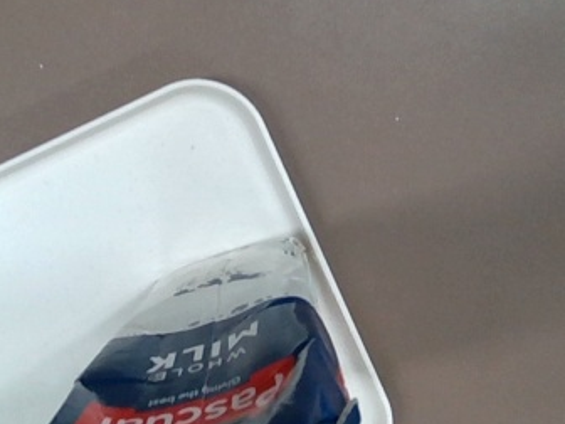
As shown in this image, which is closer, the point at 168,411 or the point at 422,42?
the point at 168,411

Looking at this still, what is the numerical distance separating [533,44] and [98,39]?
21.0 centimetres

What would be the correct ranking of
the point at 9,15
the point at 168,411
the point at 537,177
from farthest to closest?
the point at 537,177 → the point at 9,15 → the point at 168,411

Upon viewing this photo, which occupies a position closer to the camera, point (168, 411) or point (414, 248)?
point (168, 411)

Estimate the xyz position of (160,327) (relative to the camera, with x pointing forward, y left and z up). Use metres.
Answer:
(0.218, 0.041, -0.039)

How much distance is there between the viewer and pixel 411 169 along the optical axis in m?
0.324

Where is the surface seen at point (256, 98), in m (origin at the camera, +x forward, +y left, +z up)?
(0.316, 0.013, 0.055)

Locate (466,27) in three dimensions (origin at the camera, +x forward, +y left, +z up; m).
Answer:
(0.316, -0.088, 0.088)

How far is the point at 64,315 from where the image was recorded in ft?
1.052

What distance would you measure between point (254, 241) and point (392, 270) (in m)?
0.072

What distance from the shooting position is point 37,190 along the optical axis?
0.313 meters

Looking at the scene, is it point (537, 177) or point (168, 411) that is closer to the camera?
point (168, 411)

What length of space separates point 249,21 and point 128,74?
0.209ft

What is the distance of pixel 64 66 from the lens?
0.310 metres

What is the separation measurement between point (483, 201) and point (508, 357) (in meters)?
0.083

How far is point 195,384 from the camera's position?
0.171 m

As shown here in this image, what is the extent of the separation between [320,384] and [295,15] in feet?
0.681

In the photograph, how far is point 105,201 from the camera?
0.314 meters

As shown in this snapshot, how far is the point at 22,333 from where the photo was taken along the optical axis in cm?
32.1

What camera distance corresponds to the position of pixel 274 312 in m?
0.203

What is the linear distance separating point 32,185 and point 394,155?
6.98 inches

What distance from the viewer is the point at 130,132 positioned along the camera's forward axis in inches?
12.24

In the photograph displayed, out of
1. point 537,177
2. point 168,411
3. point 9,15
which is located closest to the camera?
point 168,411
